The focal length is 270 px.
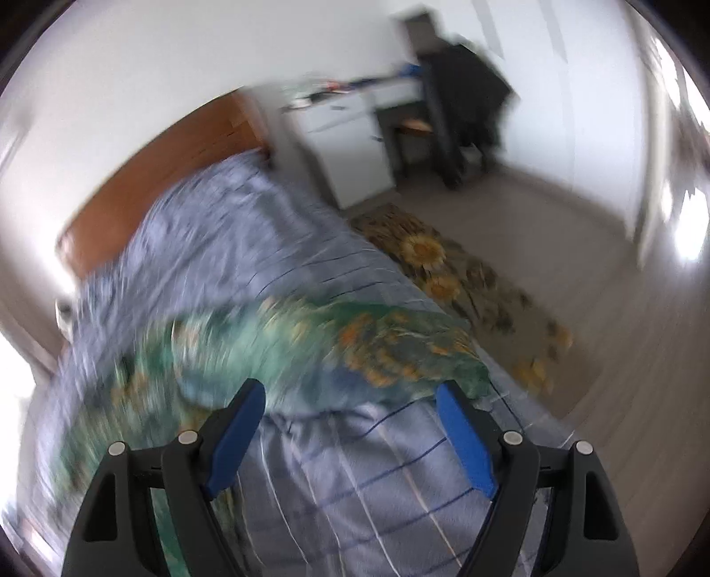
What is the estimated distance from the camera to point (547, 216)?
1162 millimetres

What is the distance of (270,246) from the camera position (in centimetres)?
60.2

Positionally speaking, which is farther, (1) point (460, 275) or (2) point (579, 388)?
(1) point (460, 275)

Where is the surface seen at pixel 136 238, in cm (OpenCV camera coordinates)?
(-133.8, -42.3, 128.1)

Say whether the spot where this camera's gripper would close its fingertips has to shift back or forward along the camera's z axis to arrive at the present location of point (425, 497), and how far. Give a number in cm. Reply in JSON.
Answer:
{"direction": "forward", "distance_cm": 6.2}

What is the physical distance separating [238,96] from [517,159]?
1.889m

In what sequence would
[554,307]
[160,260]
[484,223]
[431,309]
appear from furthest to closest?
[484,223]
[160,260]
[554,307]
[431,309]

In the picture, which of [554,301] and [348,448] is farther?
[554,301]

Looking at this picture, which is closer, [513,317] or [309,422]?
[309,422]

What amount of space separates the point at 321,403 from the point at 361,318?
119 mm

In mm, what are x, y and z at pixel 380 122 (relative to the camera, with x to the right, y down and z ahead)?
(206, -1286, 1594)

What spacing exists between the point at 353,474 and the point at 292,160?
80.43 inches

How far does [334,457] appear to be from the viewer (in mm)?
248

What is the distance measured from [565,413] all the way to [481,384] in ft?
2.132

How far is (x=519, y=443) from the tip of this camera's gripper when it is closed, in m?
0.082

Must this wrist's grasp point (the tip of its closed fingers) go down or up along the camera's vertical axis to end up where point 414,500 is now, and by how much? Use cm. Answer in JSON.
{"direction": "down", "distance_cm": 13.5}

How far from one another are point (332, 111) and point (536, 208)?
4.245 feet

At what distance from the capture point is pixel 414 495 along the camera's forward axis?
0.643 feet

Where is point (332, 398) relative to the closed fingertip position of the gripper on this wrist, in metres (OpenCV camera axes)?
(-0.021, 0.063, 0.153)

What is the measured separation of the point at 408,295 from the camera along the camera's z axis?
0.426m

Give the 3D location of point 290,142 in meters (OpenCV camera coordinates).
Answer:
(-0.439, -1.196, 1.704)

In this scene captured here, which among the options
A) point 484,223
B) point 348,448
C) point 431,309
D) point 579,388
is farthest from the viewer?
point 484,223

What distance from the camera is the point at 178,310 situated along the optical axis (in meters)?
0.586

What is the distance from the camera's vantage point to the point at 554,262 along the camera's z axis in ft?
3.160

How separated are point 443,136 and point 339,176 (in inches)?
26.56

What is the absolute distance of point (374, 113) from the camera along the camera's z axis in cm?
138.1

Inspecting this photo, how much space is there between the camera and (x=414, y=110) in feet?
5.184
